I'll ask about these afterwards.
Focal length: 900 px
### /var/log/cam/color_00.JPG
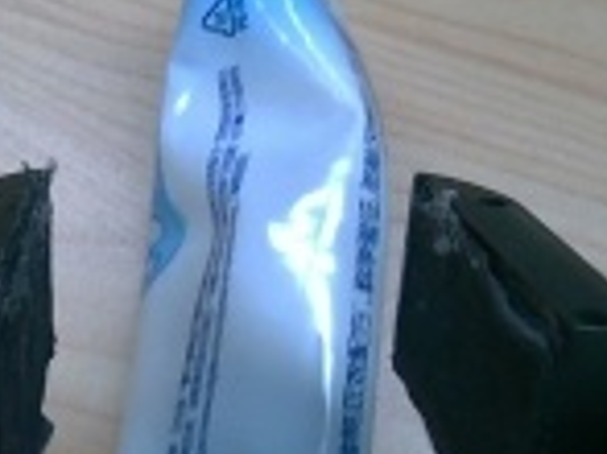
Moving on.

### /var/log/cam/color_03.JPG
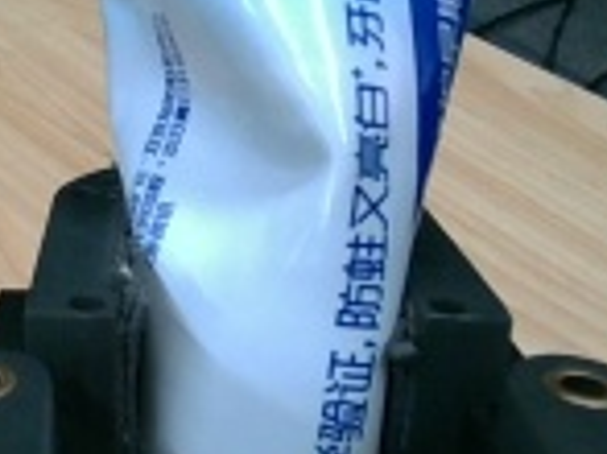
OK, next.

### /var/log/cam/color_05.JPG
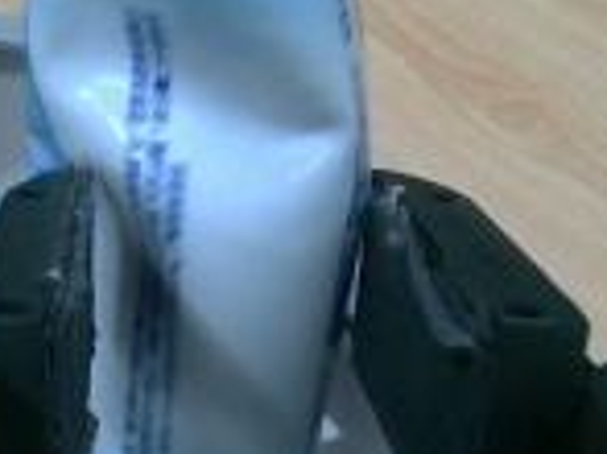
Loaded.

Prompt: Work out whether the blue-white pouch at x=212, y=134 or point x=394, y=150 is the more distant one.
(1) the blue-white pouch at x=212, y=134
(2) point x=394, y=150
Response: (2)

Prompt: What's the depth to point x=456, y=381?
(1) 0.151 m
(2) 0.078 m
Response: (2)

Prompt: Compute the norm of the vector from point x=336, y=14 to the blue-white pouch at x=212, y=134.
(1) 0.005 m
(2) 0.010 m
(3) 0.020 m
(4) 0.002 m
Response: (3)

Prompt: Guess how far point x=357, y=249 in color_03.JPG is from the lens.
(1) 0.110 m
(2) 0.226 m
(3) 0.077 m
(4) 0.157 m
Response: (3)

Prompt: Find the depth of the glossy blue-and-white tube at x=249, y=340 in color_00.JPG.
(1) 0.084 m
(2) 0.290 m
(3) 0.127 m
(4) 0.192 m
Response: (3)

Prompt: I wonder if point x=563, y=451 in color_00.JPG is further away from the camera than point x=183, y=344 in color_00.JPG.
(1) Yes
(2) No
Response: (2)

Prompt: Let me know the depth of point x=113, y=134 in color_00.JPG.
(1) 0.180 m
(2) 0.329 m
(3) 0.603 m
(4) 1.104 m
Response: (1)

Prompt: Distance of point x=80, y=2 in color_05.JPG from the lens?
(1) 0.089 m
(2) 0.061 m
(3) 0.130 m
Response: (1)

